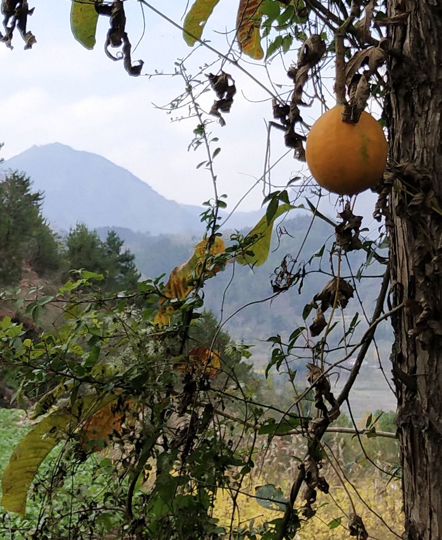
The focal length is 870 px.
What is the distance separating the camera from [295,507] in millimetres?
1300

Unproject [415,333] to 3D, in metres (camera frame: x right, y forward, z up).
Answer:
(0.25, 1.15, -0.08)

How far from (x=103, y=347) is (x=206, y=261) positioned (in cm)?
27

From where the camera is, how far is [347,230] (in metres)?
1.28

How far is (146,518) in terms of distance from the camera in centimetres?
164

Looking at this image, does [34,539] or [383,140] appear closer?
[383,140]

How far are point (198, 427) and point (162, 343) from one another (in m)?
0.17

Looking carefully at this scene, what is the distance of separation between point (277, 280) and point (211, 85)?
1.15ft

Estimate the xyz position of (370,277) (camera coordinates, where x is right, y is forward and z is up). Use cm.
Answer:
(22, 134, -1)

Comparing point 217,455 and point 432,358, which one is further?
point 217,455

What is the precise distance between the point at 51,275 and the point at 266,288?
19.4 m

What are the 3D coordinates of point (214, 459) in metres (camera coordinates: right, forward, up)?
(-0.01, 1.60, -0.34)

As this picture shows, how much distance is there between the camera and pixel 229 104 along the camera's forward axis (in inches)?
58.7

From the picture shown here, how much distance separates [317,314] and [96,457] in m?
1.88

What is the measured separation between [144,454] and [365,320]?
0.45m

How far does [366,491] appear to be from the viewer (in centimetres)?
713

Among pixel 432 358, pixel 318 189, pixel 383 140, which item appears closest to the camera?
pixel 383 140

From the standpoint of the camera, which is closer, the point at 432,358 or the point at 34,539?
the point at 432,358

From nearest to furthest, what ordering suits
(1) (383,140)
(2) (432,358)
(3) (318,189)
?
(1) (383,140) < (2) (432,358) < (3) (318,189)

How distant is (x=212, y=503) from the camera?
1.66 m

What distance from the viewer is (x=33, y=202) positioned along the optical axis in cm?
2056

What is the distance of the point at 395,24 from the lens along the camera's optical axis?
1132mm

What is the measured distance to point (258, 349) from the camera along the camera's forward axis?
2.26 m
